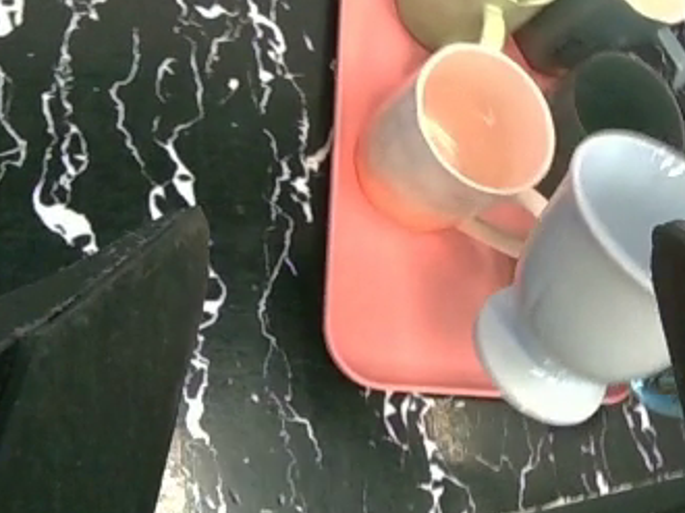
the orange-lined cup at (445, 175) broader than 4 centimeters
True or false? true
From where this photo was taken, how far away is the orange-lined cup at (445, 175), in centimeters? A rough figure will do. 41 centimeters
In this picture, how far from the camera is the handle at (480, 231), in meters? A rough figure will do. 0.48 meters
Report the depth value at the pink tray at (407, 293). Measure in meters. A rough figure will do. 0.47 meters
